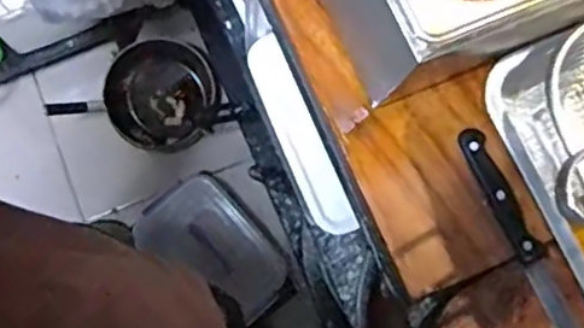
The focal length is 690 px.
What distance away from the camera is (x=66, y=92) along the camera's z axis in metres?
1.462

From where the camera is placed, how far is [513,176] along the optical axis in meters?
0.624

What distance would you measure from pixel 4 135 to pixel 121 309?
1185 millimetres

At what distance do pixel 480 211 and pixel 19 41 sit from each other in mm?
984

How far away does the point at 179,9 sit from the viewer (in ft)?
5.222

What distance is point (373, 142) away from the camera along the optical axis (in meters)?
0.621

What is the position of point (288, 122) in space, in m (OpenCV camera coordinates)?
(-0.007, -0.056, 0.912)

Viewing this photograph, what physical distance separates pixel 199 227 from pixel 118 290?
0.889 meters

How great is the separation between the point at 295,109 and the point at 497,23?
45.7 cm

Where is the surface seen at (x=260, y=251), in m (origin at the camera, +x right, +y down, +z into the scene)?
(-0.067, 0.165, 1.355)

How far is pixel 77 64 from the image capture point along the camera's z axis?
59.34 inches

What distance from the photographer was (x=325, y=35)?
2.055 ft

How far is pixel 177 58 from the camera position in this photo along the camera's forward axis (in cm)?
150.3

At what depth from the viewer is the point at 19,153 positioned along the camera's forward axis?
147.0 cm

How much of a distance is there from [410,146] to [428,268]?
10.3 cm

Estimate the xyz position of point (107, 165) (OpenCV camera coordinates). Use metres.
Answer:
(-0.412, 0.003, 1.512)

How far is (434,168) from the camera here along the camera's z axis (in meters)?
0.620
